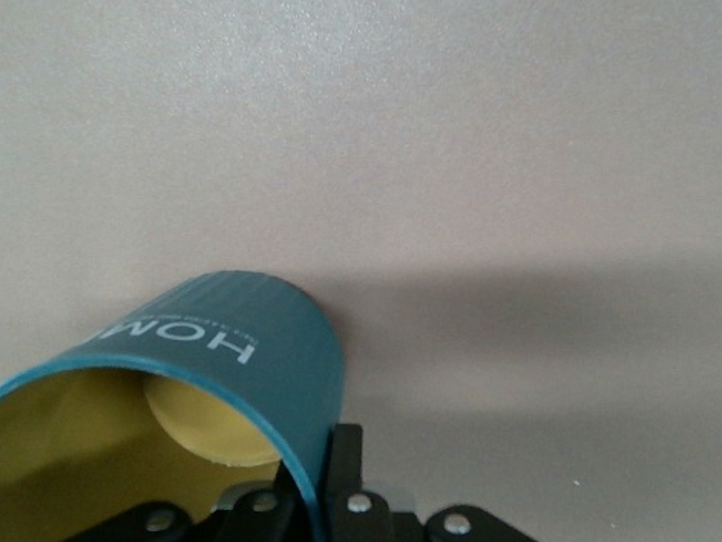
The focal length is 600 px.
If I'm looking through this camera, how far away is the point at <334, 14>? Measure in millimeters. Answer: I'd say 193mm.
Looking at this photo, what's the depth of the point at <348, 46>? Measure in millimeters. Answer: The camera is 195mm from the point at <348, 46>.
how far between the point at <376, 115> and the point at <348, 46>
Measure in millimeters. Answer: Somewhere around 25mm.
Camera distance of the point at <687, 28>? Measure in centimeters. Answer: That's 18.3cm.
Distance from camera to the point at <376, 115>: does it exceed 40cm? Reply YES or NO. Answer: NO
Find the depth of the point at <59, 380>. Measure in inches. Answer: Looks like 6.4in.
